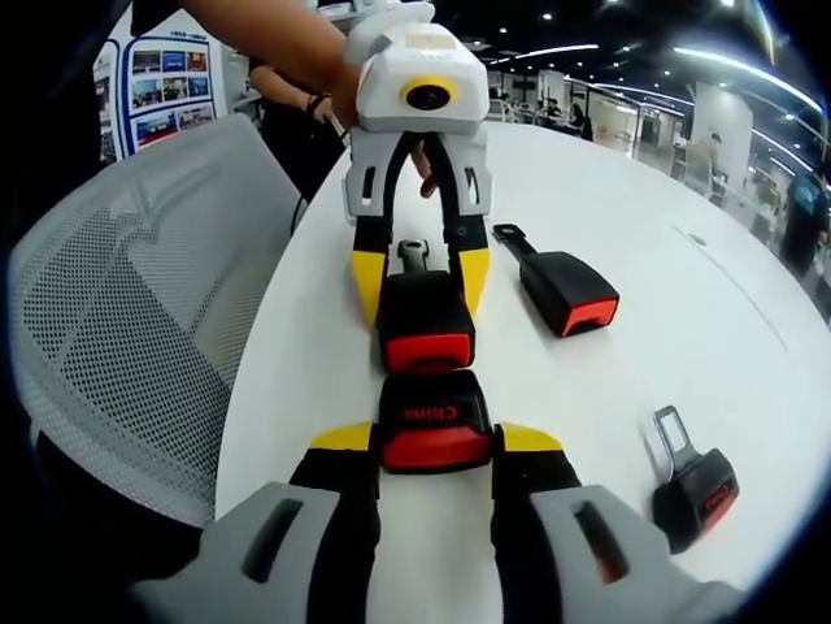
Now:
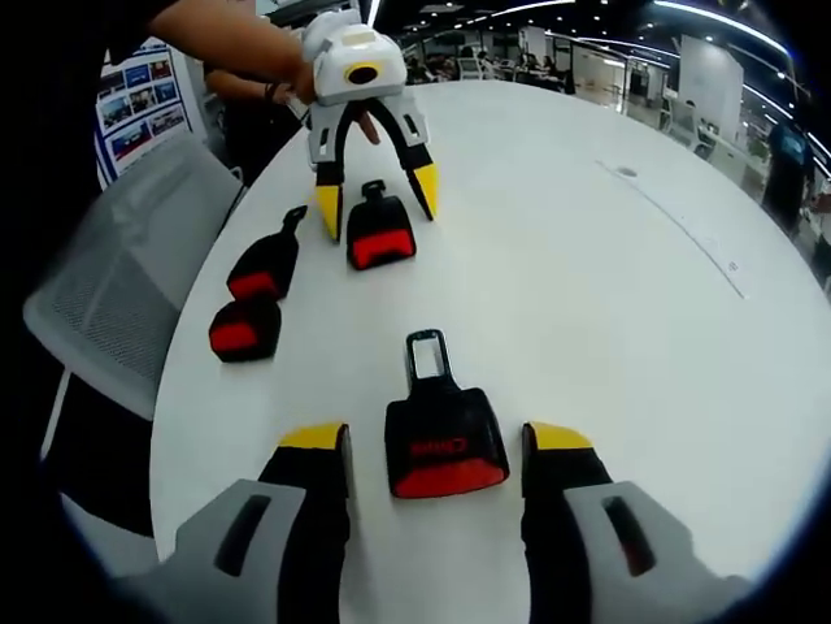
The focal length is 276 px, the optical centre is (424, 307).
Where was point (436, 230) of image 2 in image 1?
hidden
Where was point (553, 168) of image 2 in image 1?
[646, 233]
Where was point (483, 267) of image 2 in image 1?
[653, 339]
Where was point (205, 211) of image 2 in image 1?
[261, 218]
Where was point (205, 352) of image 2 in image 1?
hidden
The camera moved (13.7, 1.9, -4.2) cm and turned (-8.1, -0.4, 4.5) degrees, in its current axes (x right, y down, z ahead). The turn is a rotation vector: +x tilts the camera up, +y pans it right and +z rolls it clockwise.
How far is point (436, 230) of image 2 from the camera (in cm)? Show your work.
Same point in image 1: hidden, so can't triangulate
Depth: about 23.7 cm
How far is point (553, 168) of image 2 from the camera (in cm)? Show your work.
Same point in image 1: (646, 233)
Lens distortion: too large to triangulate
Depth: about 31.5 cm
